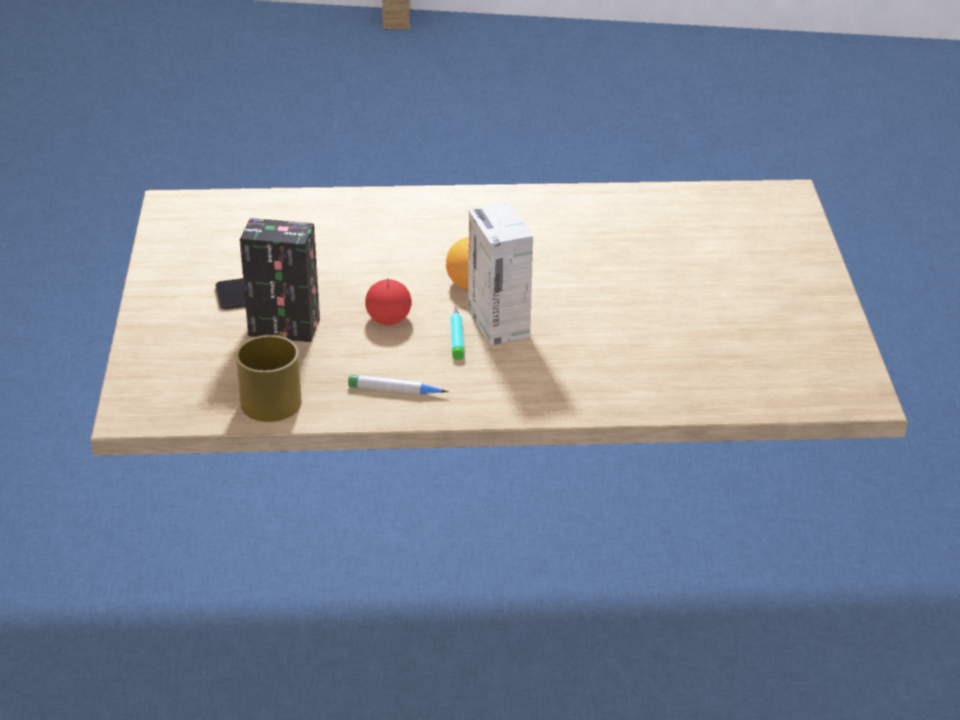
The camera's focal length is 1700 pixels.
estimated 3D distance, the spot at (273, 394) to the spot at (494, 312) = 1.1 ft.
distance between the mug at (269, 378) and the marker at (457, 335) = 1.0 ft.
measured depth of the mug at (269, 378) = 7.2 ft.
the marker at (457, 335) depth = 7.8 ft.
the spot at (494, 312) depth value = 7.7 ft.
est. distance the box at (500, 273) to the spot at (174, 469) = 4.1 ft.
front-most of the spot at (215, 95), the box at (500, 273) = The box at (500, 273).
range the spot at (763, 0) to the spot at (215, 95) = 5.2 ft.
